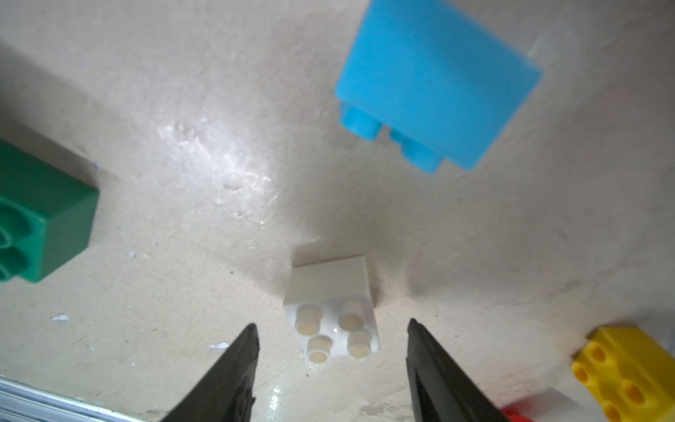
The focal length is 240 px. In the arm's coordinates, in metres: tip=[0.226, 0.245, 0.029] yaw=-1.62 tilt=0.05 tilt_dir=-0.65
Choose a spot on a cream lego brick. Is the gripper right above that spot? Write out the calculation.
Cream lego brick: at (327, 301)
Where the gripper would land: (335, 344)
Error right in the picture ≈ -0.003 m
Error up in the picture ≈ 0.023 m
Picture right, in the arm's axes = (cos(yaw), sin(yaw)) = (cos(-1.62), sin(-1.62)) = (-0.049, -0.999)
Picture up, in the arm's axes = (-sin(yaw), cos(yaw)) = (0.999, -0.049)
Move = error right × picture right + error up × picture up = -0.003 × (-0.049, -0.999) + 0.023 × (0.999, -0.049) = (0.023, 0.002) m
New position = tip + move = (0.226, 0.245) + (0.023, 0.002) = (0.249, 0.247) m
Length of the move = √(0.023² + 0.002²) = 0.023 m
Lined up (within 0.02 m)? 0.023 ≥ 0.02, so no
